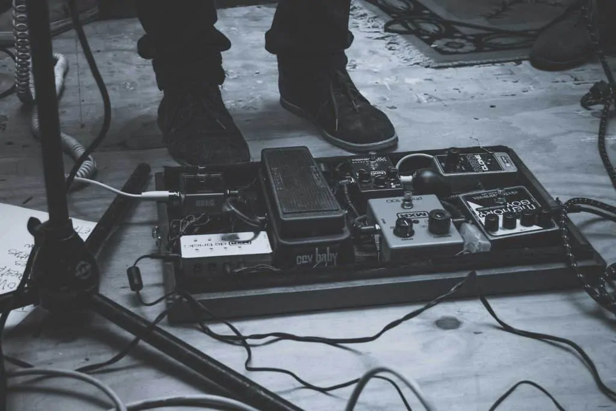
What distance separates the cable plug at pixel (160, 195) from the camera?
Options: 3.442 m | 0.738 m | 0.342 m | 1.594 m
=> 1.594 m
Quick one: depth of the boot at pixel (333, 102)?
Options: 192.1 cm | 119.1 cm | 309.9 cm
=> 192.1 cm
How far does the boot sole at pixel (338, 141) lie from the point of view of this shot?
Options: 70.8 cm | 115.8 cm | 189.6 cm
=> 189.6 cm
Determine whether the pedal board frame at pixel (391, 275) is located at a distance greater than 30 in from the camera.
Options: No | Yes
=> Yes
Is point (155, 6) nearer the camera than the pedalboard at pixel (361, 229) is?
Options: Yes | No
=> No
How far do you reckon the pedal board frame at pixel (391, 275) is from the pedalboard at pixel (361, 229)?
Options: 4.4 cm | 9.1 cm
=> 9.1 cm
